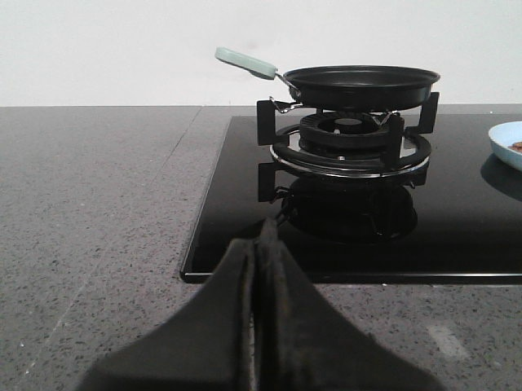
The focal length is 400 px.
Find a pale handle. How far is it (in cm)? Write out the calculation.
Position in the image: (245, 62)
Edges: (216, 52), (280, 76)
Apparent size = √((280 - 216)² + (76 - 52)²) = 68 px
Actual size ≈ 7.0 cm
Depth = focal length × actual size / apparent size = 400 × 7.0 / 68 = 41.2 cm
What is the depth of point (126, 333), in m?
0.21
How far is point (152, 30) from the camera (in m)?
0.67
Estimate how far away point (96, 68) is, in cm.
69.8
